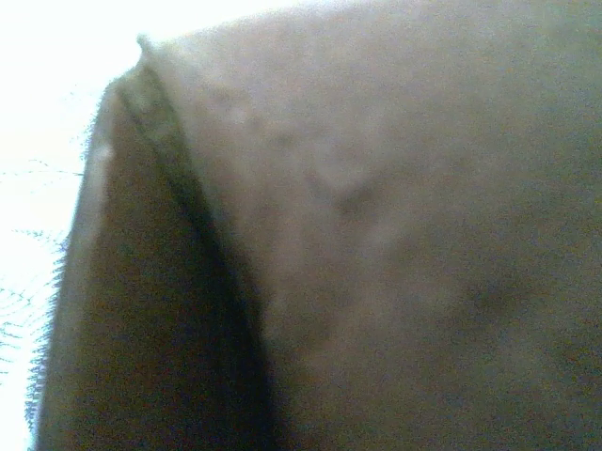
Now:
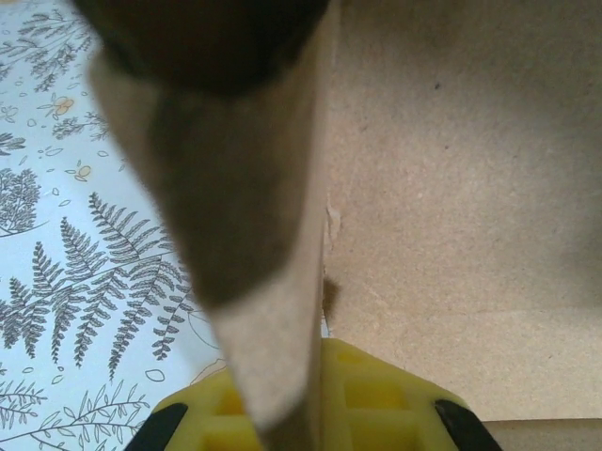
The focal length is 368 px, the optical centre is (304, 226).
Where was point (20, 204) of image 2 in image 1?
out of view
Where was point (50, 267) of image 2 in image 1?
out of view
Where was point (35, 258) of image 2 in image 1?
out of view
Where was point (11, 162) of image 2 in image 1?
out of view
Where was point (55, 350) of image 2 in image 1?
out of view
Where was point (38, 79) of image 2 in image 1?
out of view
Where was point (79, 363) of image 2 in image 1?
out of view
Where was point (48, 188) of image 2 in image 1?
out of view
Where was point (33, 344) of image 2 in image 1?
out of view
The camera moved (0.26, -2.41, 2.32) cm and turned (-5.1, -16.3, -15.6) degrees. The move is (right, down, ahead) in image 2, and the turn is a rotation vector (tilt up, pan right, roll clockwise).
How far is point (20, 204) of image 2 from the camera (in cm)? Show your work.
In image 1: out of view, so can't triangulate
Estimated depth ≈ 20.9 cm
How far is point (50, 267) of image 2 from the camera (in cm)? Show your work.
In image 1: out of view, so can't triangulate
Estimated depth ≈ 18.6 cm
